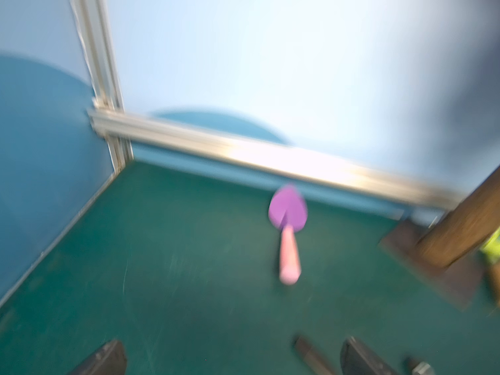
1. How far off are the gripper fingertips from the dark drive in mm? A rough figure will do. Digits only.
210
